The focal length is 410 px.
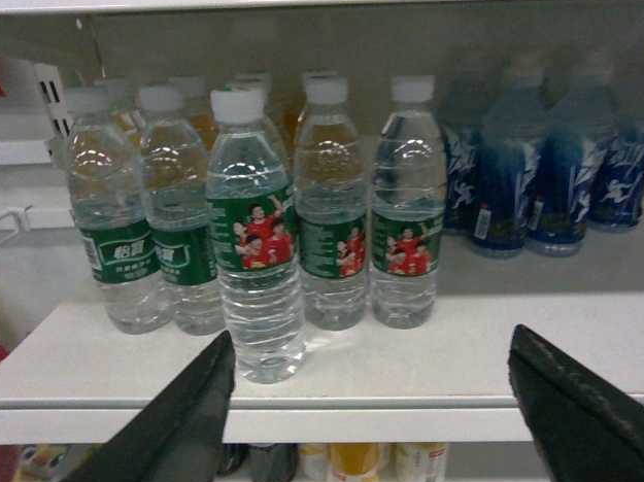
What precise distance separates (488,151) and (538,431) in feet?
1.38

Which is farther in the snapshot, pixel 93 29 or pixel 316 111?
pixel 93 29

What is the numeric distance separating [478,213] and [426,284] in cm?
17.5

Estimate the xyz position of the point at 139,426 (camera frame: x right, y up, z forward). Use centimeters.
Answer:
(-3.0, -3.1, 6.8)

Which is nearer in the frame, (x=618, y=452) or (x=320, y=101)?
(x=618, y=452)

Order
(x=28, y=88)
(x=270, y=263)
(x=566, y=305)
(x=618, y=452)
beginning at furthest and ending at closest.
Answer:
(x=28, y=88)
(x=566, y=305)
(x=270, y=263)
(x=618, y=452)

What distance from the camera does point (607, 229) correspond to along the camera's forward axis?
21.28 inches

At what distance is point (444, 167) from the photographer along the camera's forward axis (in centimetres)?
33.7

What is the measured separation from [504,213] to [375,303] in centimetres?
19.9

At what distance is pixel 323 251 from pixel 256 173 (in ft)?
0.36

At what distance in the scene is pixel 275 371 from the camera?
33.5 cm

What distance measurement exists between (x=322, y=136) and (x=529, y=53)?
1.149ft

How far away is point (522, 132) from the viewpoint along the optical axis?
433mm

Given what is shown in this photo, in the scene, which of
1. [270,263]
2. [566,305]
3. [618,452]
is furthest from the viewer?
[566,305]

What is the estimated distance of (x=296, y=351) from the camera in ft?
1.10

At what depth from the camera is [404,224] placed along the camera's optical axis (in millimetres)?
338

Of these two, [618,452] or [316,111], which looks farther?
[316,111]

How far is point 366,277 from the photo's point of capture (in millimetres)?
390

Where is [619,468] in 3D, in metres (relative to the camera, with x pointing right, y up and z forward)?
(0.049, -0.037, 0.066)

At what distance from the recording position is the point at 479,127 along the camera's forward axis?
0.47 meters

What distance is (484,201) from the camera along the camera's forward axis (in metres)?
0.48

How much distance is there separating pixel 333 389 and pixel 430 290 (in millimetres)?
126

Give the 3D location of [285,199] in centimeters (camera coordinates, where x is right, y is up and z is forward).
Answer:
(-2.4, 2.8, 27.8)
